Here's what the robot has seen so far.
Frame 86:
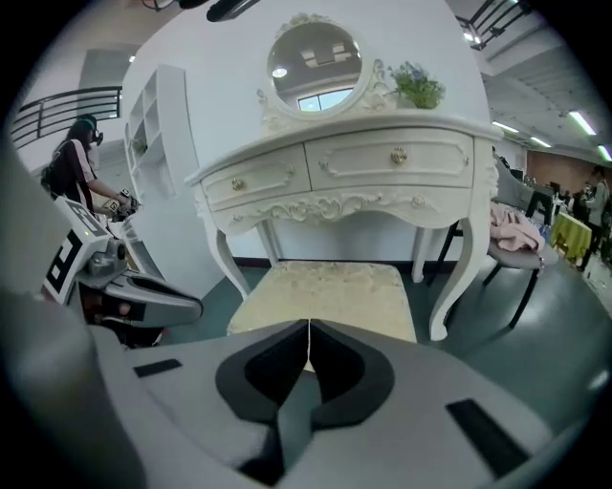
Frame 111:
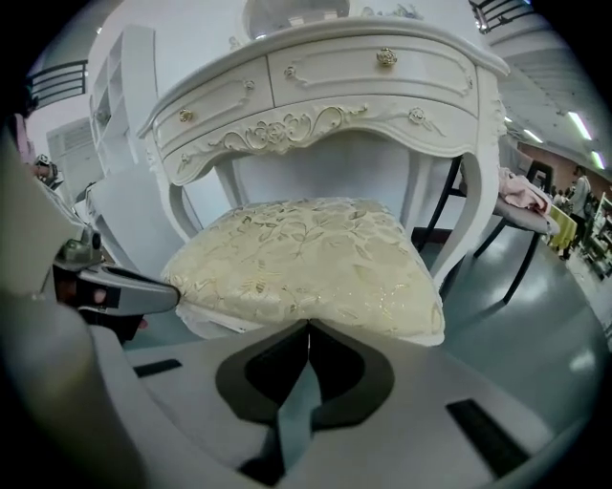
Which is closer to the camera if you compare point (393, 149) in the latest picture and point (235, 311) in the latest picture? point (235, 311) in the latest picture
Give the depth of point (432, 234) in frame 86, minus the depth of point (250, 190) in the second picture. -16.2 cm
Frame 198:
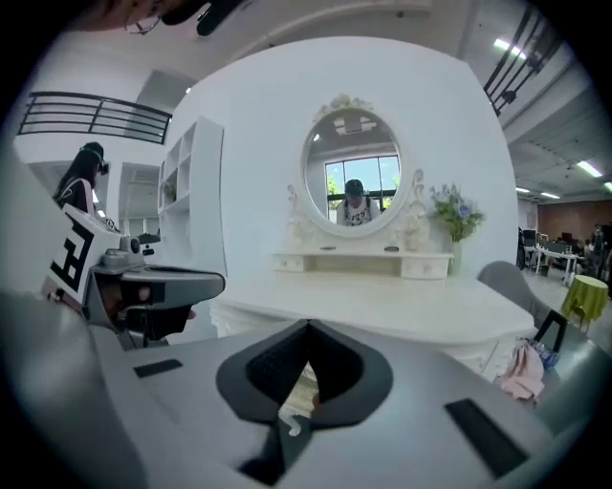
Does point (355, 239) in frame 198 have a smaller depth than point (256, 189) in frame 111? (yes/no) yes
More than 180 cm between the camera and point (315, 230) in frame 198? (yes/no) no
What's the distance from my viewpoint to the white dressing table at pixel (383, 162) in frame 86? 25.5 cm
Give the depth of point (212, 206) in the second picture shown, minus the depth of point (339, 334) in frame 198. 86.2 cm
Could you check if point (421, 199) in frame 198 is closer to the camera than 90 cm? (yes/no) yes
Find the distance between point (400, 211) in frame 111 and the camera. 67.8 cm
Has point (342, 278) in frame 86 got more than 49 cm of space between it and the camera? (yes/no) no
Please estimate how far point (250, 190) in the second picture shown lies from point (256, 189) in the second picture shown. 4.7 cm
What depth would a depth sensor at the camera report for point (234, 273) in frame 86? 66.1 cm
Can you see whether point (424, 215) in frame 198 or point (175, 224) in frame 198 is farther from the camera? point (175, 224) in frame 198
